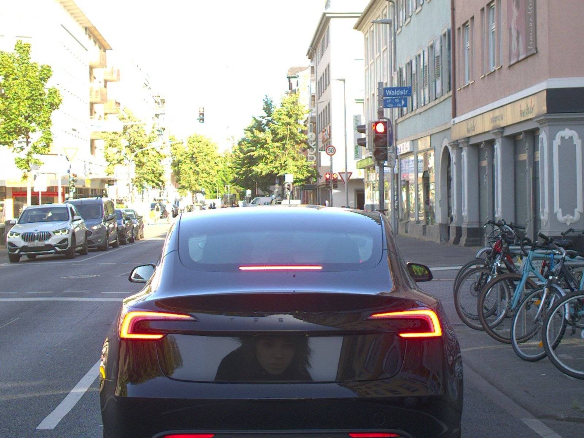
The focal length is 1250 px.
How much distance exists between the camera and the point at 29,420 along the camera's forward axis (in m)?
8.63

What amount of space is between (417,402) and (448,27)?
3843 cm

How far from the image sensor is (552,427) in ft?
27.3

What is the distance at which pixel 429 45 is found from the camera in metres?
48.0

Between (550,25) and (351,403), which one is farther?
(550,25)

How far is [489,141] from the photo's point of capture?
1421 inches

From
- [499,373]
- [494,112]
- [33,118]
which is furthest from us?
[33,118]

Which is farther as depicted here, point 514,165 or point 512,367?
point 514,165

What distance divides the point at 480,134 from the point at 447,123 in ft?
22.5

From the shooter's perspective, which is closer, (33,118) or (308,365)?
(308,365)

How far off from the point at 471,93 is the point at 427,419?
33.6 metres

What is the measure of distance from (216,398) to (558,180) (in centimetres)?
2263

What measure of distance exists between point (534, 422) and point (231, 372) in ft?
11.8

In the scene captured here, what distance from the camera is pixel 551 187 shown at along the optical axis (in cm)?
2775

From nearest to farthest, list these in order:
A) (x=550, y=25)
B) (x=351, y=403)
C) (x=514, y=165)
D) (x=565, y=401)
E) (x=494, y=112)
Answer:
(x=351, y=403) → (x=565, y=401) → (x=550, y=25) → (x=514, y=165) → (x=494, y=112)

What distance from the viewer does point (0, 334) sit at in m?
14.1

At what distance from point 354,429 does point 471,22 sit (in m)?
34.0

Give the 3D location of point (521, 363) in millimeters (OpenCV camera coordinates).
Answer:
(2051, 1283, 11223)

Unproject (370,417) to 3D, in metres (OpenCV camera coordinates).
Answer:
(0.35, 0.89, 5.64)

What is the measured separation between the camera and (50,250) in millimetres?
34356

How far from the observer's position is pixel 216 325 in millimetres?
5684

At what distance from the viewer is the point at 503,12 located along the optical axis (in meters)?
34.2

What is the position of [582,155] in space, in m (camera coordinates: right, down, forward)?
(6.27, -1.37, 27.06)
